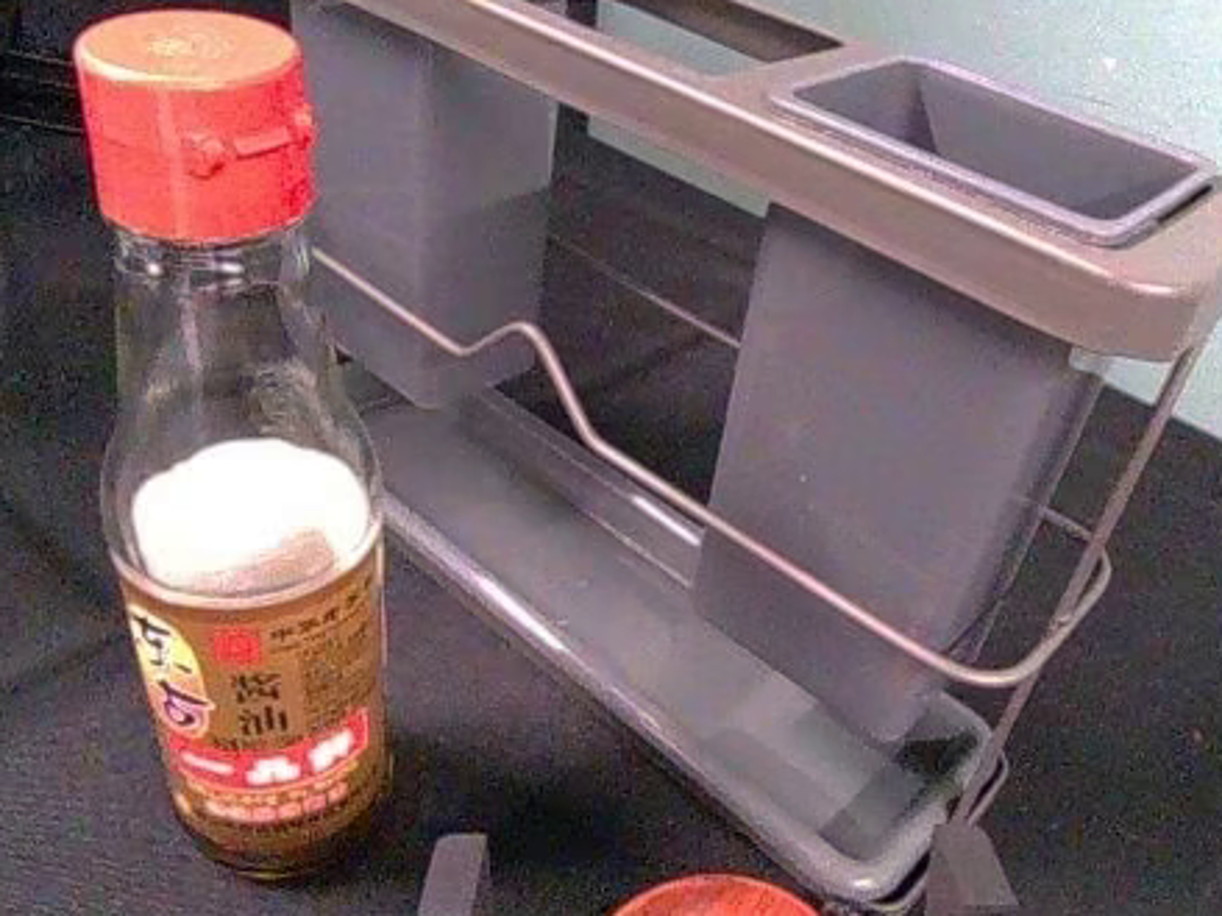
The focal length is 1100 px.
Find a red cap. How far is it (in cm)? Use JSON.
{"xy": [201, 123], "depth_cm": 14.1}
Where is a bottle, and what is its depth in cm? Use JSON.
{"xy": [237, 488], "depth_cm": 17.5}
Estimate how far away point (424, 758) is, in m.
0.263
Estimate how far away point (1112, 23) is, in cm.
67.0
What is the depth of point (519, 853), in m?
0.247
